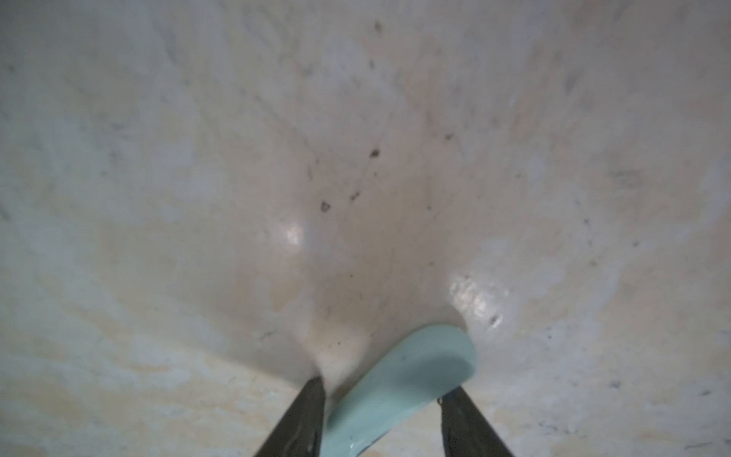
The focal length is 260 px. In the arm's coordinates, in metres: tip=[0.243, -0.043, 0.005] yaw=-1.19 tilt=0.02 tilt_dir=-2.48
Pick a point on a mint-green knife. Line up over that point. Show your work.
Mint-green knife: pixel (399, 379)
Going straight down, the gripper lands at: (373, 384)
Gap right in the image ≈ 0.009 m
Gap up in the image ≈ 0.014 m
Image right, in the arm's axes = (cos(yaw), sin(yaw)) = (cos(-1.19), sin(-1.19)) = (0.372, -0.928)
Image up, in the arm's axes = (-sin(yaw), cos(yaw)) = (0.928, 0.372)
Move = gap right * image right + gap up * image up = 0.009 * (0.372, -0.928) + 0.014 * (0.928, 0.372) = (0.016, -0.003) m
Target = tip + move = (0.243, -0.043) + (0.016, -0.003) = (0.259, -0.046) m
Length of the move = sqrt(0.016^2 + (-0.003)^2) = 0.016 m
Lined up before moving (within 0.02 m)? 0.016 < 0.02, so yes
